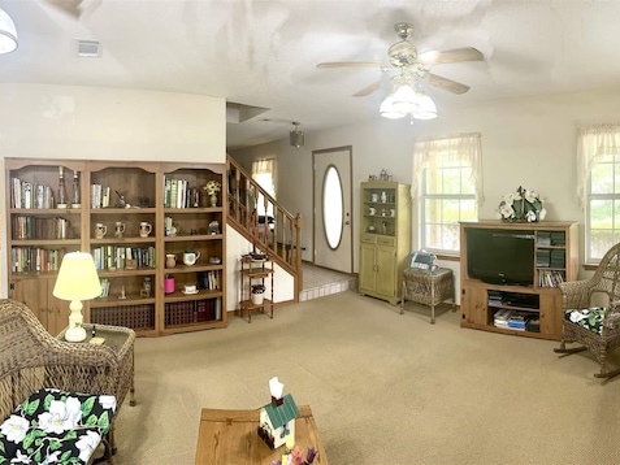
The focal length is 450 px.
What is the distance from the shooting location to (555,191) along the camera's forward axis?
4616 mm

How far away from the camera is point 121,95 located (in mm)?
4574

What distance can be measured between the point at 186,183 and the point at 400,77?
2.73m

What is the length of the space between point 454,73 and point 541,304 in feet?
7.80

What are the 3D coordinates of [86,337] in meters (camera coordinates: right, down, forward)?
(-1.40, 0.66, 3.00)

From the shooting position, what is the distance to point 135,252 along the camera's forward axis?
488 cm

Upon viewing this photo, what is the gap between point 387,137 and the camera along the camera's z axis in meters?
6.05

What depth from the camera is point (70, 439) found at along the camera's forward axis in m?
2.11

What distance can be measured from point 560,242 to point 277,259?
324 centimetres

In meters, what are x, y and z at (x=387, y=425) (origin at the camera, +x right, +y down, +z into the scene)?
(0.49, 1.22, 2.80)

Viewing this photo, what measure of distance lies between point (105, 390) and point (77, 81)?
117 inches

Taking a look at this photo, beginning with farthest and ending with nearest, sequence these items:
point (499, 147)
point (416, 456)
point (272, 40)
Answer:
1. point (499, 147)
2. point (272, 40)
3. point (416, 456)

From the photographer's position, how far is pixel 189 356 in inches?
163

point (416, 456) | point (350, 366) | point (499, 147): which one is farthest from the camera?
point (499, 147)

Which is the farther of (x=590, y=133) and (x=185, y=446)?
(x=590, y=133)

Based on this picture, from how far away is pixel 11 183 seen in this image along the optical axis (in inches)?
176

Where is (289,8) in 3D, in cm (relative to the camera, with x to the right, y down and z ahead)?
(-11, -128, 258)

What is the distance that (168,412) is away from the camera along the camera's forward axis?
3.10m

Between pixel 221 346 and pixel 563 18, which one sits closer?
pixel 563 18

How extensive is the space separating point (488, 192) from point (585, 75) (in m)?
1.66

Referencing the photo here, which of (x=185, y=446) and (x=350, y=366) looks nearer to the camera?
(x=185, y=446)

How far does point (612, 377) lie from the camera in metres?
3.28

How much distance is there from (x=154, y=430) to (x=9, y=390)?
0.89 meters
